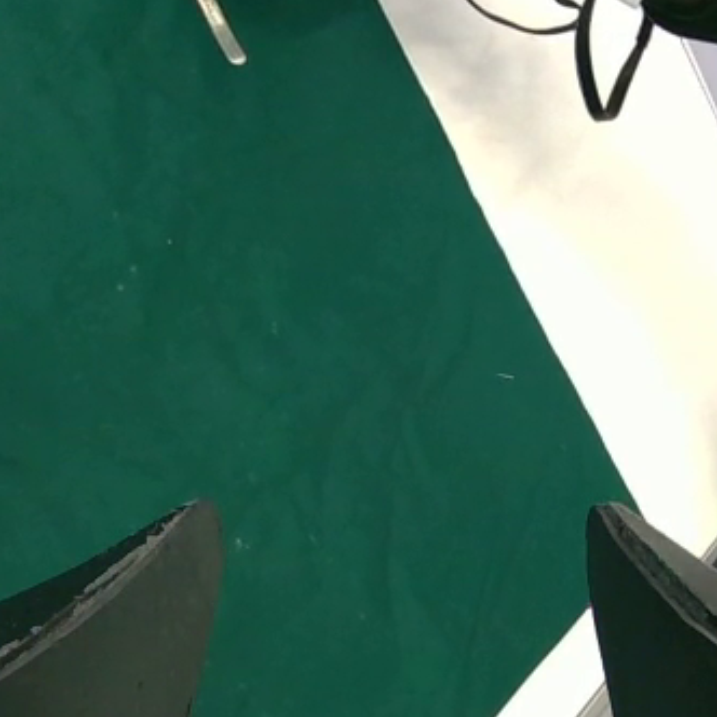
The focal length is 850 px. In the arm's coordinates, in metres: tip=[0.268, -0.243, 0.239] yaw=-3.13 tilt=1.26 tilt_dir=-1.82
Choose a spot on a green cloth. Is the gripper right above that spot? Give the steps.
Green cloth: pixel (89, 275)
Going straight down, the gripper lands at: (63, 589)
Error right in the image: about -0.007 m (measured in the arm's xy plane; from this camera angle, the point appears right of the landing spot)
Error up in the image: about 0.125 m
Image right, in the arm's axes = (cos(yaw), sin(yaw)) = (cos(-3.13), sin(-3.13)) = (-1.000, -0.012)
Image up, in the arm's axes = (-sin(yaw), cos(yaw)) = (0.012, -1.000)
Move = error right * image right + error up * image up = -0.007 * (-1.000, -0.012) + 0.125 * (0.012, -1.000) = (0.009, -0.125) m
New position = tip + move = (0.268, -0.243) + (0.009, -0.125) = (0.277, -0.368) m
Length of the move = sqrt(0.009^2 + (-0.125)^2) = 0.125 m
Lined up (within 0.02 m)? 0.125 >= 0.02, so no
